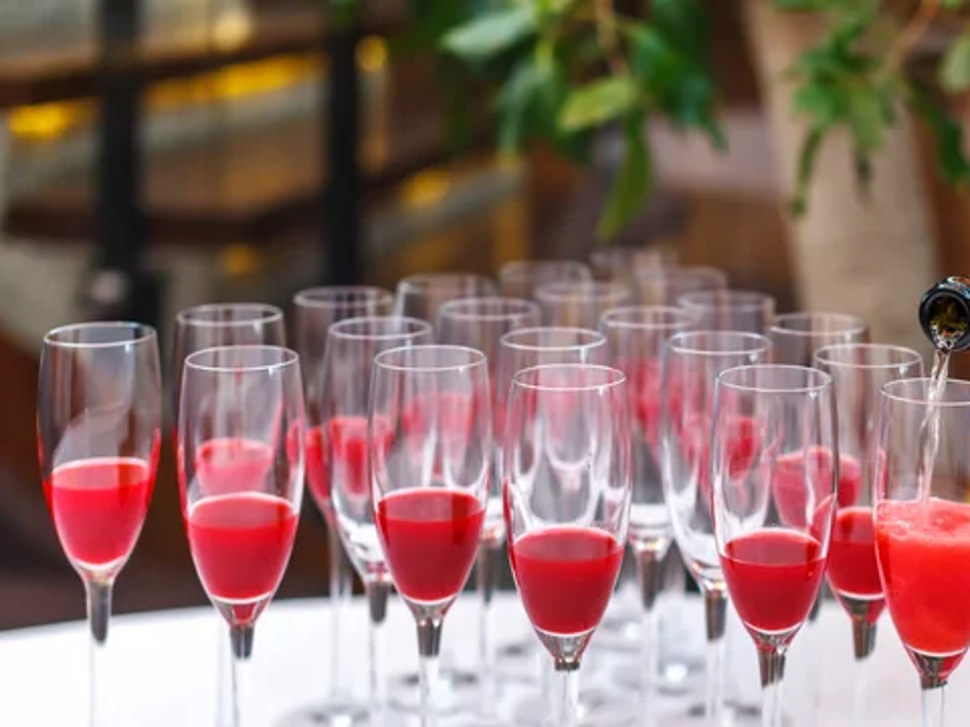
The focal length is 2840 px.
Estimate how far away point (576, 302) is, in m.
1.440
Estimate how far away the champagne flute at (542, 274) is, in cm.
154.1
